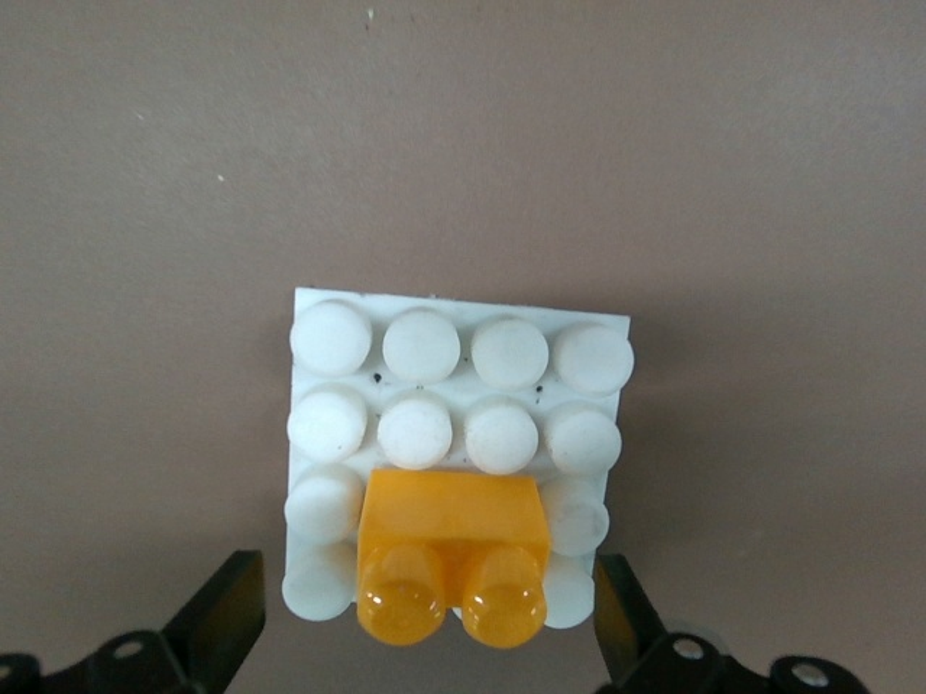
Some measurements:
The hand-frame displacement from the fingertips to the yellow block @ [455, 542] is 0.6 centimetres right, 0.0 centimetres up and 1.5 centimetres forward.
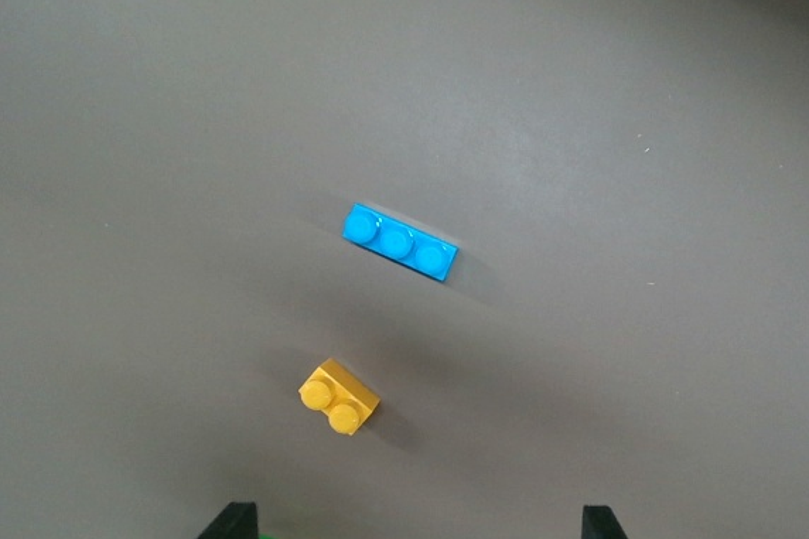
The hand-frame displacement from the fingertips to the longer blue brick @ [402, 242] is 3.5 centimetres left, 9.1 centimetres up and 29.1 centimetres forward.
